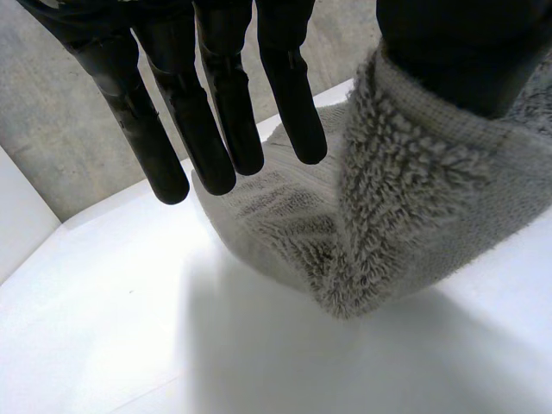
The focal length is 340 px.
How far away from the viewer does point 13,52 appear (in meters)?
0.53

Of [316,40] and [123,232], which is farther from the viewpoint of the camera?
[316,40]

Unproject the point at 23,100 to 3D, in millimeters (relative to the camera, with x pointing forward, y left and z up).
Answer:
(550, 415, 180)

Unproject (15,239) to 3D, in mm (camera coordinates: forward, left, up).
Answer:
(478, 373, -42)

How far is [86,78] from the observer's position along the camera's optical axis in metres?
0.56

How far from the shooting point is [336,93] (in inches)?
23.95

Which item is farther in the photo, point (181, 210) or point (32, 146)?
point (32, 146)

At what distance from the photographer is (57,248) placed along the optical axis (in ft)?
1.53

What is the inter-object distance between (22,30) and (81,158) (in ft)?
0.68

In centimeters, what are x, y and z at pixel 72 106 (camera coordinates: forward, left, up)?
(56.8, 34.6, 17.5)

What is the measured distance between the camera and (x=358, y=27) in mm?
630

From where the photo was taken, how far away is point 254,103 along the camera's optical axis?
24.88 inches

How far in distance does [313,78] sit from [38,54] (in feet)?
1.52

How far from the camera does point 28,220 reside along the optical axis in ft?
1.73

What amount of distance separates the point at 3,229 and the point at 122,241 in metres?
0.21

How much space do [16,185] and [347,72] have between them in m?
0.61

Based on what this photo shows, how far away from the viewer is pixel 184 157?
0.63 meters

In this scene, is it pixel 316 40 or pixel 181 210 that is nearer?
pixel 181 210

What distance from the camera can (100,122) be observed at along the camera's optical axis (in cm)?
58.5

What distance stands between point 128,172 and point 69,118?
5.09 inches

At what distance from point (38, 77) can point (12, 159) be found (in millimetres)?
147
